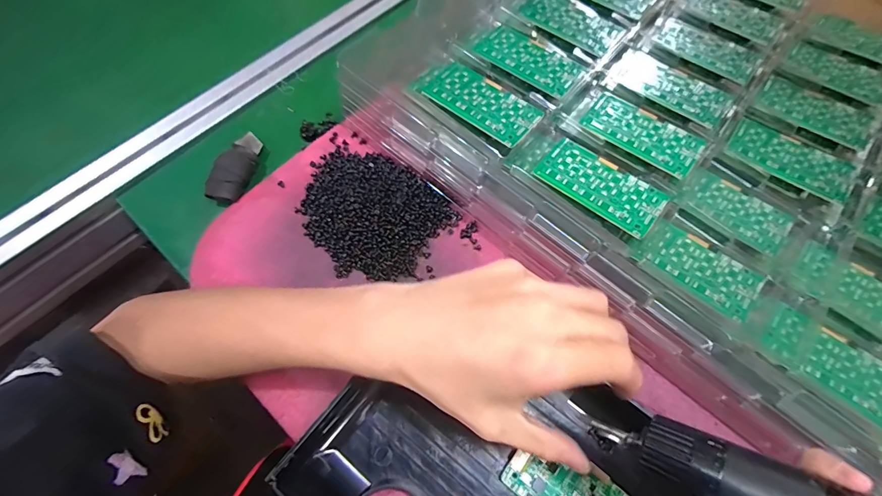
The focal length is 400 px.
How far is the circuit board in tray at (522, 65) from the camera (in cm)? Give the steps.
Opposite edges: (485, 35), (572, 84)
True size across the view ≈ 9.0 cm
Size in pixels = √((572 - 485)² + (84 - 35)²) = 100 px
Distance from the camera = focal length × true size / size in pixels = 400 × 9.0 / 100 = 36.0 cm
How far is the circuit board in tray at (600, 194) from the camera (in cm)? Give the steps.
Opposite edges: (545, 154), (655, 220)
True size across the view ≈ 10.0 cm
Size in pixels = √((655 - 545)² + (220 - 154)²) = 128 px
Distance from the camera = focal length × true size / size in pixels = 400 × 10.0 / 128 = 31.2 cm
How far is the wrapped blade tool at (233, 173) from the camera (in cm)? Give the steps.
Opposite edges: (251, 132), (215, 201)
True size across the view ≈ 7.2 cm
Size in pixels = √((251 - 215)² + (201 - 132)²) = 78 px
Distance from the camera = focal length × true size / size in pixels = 400 × 7.2 / 78 = 36.9 cm
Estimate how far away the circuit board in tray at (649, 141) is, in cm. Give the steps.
Opposite edges: (589, 105), (695, 161)
True size across the view ≈ 10.1 cm
Size in pixels = √((695 - 589)² + (161 - 105)²) = 120 px
Distance from the camera = focal length × true size / size in pixels = 400 × 10.1 / 120 = 33.7 cm
